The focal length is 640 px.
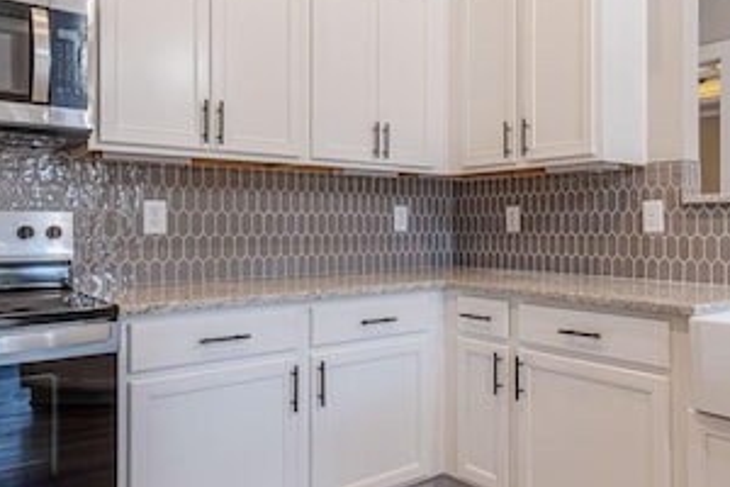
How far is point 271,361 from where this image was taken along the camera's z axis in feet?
7.05

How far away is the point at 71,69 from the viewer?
191cm

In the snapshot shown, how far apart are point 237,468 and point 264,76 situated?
1349 millimetres

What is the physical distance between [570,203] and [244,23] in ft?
5.04

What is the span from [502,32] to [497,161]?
0.53m

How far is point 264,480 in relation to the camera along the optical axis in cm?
214

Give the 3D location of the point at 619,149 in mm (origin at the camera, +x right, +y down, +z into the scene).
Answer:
(964, -355, 2329)

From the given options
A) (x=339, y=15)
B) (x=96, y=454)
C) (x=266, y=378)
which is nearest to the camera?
(x=96, y=454)

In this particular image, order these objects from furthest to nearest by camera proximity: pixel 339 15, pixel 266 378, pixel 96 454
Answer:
pixel 339 15 > pixel 266 378 > pixel 96 454

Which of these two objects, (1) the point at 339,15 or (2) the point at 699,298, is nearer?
(2) the point at 699,298

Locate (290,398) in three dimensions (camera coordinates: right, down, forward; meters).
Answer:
(-0.24, 0.51, 2.19)

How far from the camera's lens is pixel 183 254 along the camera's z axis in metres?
2.52

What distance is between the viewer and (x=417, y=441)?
2.51 meters

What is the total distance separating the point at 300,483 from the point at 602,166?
162 cm

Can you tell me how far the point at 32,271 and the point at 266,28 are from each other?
1141mm

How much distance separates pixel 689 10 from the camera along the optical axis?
91.4 inches

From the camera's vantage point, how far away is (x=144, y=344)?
75.6 inches

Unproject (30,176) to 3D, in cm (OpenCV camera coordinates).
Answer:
(-109, -22, 222)

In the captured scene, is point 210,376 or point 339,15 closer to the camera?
point 210,376

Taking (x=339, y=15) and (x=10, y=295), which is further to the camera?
(x=339, y=15)

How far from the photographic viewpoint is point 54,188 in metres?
2.26

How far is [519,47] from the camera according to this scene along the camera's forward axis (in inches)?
99.4

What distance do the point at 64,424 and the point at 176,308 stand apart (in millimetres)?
412
